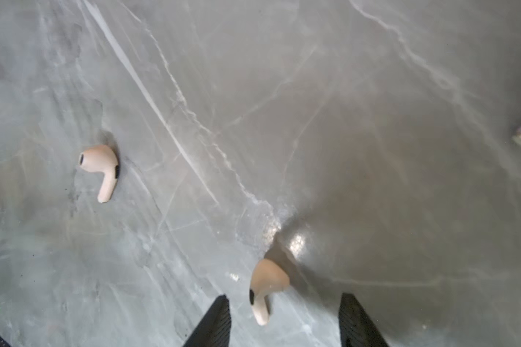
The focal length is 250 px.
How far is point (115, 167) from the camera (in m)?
0.139
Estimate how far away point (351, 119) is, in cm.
9.8
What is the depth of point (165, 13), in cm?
11.9
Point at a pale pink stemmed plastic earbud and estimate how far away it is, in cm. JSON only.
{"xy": [96, 160], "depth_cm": 13.1}
